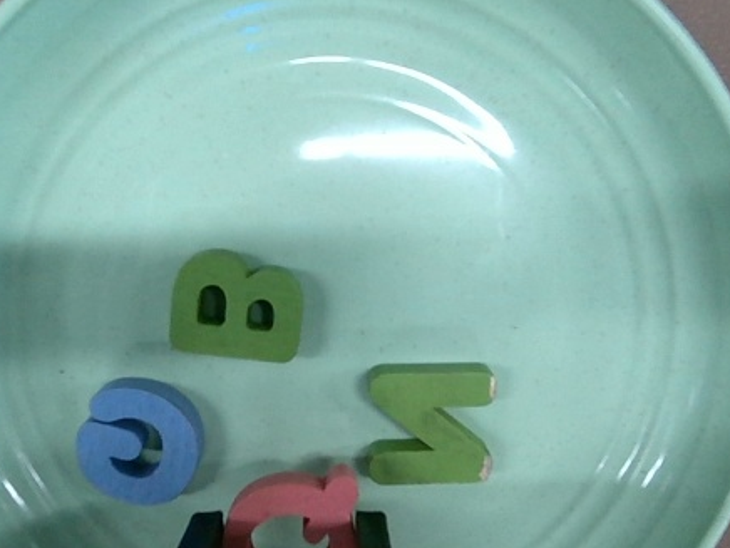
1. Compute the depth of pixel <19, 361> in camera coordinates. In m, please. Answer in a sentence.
The photo places pixel <19, 361> at a depth of 0.155 metres.
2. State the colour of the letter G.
The letter G is blue.
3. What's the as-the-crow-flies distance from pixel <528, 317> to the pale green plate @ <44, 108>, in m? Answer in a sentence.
The real-world distance between pixel <528, 317> and the pale green plate @ <44, 108> is approximately 0.124 metres.
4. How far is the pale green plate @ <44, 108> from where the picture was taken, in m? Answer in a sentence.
The photo places the pale green plate @ <44, 108> at a depth of 0.144 metres.
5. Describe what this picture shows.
A shiny pale green dish holds a green B, a blue G and another green letter that looks like an M, while a red letter-like piece sits between dark gripper tips at the bottom edge.
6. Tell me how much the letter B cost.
Can't tell from the photo.
